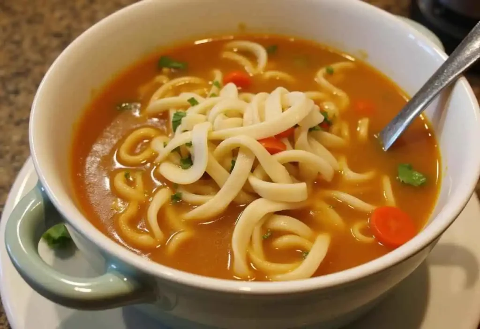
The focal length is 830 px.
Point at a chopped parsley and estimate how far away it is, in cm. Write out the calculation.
Pixel: (410, 175)
Endpoints: (398, 168), (424, 183)
Apparent size = sqrt((424 - 398)^2 + (183 - 168)^2) = 30 px
Physical size ≈ 1.2 cm
Depth = focal length * physical size / apparent size = 830 * 1.2 / 30 = 33.2 cm
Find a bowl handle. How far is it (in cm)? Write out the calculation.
Pixel: (55, 280)
Endpoints: (7, 221), (147, 302)
Apparent size = sqrt((147 - 7)^2 + (302 - 221)^2) = 162 px
Physical size ≈ 5.0 cm
Depth = focal length * physical size / apparent size = 830 * 5.0 / 162 = 25.6 cm
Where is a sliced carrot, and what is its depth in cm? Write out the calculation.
Pixel: (392, 226)
Endpoints: (371, 214), (413, 237)
Apparent size = sqrt((413 - 371)^2 + (237 - 214)^2) = 48 px
Physical size ≈ 1.8 cm
Depth = focal length * physical size / apparent size = 830 * 1.8 / 48 = 31.1 cm
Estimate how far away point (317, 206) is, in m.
0.32
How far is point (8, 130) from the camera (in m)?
0.41
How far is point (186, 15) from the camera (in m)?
0.38
